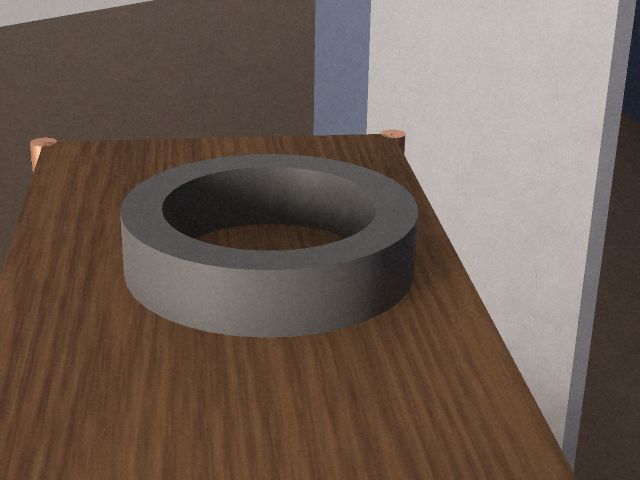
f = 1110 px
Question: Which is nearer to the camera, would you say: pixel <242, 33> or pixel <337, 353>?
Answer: pixel <337, 353>

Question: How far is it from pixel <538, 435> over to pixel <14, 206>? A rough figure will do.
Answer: ~126 inches

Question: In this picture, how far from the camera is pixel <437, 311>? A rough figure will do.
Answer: ~15 inches

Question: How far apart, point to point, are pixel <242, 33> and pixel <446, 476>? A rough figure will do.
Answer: ~202 inches

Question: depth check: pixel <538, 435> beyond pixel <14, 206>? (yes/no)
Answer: no

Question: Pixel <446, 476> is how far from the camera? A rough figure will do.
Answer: ~11 inches

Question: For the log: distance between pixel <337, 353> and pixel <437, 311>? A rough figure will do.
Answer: ~2 inches

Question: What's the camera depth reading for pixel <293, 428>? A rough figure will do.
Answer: ~12 inches

